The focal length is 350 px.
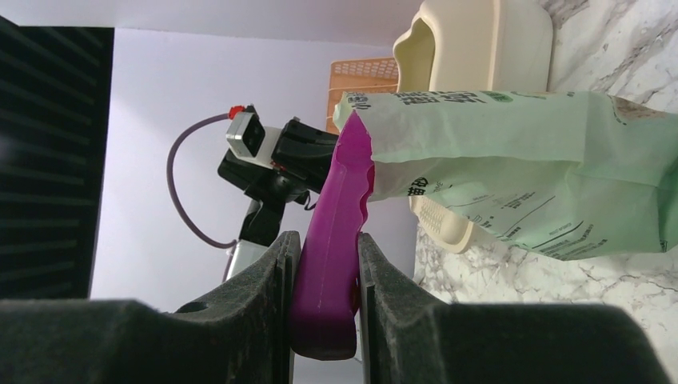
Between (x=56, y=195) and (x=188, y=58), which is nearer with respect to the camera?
(x=188, y=58)

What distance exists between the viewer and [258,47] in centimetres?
103.9

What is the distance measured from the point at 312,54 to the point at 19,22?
0.865m

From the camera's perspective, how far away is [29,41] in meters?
2.086

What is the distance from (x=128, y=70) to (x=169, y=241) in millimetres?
524

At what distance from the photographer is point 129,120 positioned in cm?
101.7

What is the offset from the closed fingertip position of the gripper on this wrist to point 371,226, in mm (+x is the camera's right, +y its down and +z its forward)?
(95, 76, 881)

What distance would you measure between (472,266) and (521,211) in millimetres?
417

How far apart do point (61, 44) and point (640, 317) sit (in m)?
3.113

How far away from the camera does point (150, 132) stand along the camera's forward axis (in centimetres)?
101.8

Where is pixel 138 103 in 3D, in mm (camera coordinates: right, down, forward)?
(-599, -268, 1020)

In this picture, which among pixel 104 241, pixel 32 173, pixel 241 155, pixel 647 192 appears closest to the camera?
pixel 647 192

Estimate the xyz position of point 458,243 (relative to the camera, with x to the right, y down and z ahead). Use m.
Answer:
(0.156, 0.066, 0.461)

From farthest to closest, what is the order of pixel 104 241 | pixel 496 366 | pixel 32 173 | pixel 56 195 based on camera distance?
pixel 56 195 > pixel 32 173 > pixel 104 241 > pixel 496 366

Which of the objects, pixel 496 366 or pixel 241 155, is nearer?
pixel 496 366

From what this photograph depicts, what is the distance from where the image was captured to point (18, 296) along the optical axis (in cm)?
213.6

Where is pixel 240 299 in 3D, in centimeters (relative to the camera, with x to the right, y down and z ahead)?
(-2.2, 2.3, 7.7)

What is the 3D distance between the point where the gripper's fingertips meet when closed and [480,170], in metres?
0.108

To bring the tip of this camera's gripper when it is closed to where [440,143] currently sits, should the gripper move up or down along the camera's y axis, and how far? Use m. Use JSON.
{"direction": "up", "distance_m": 0.045}

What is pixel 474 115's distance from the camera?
19.1cm

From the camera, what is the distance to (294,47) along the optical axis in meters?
1.042

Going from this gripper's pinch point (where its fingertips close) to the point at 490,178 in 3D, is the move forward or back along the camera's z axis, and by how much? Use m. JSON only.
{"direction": "forward", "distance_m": 0.057}

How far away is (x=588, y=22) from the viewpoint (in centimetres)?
36.5

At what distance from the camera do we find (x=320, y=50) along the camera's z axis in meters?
1.045

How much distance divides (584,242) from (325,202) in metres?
0.197

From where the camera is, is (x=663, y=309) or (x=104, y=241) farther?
(x=104, y=241)

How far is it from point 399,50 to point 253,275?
590 millimetres
